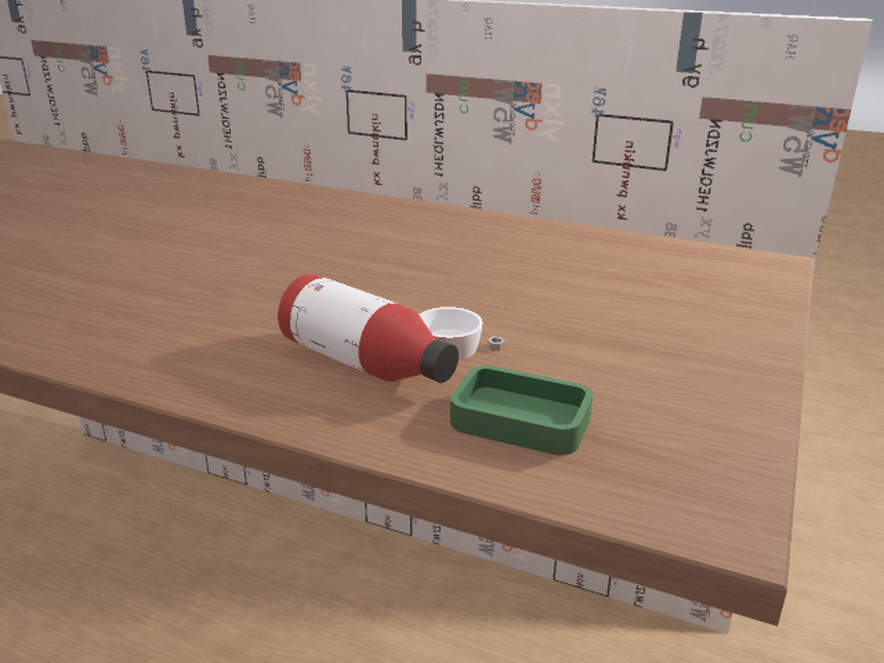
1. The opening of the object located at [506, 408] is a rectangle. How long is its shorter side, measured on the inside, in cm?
5.3 cm
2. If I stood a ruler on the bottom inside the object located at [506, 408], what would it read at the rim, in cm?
1.6 cm
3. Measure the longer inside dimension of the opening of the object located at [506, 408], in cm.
8.3 cm
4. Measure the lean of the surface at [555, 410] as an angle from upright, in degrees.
90 degrees
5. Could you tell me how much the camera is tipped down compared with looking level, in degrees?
27 degrees
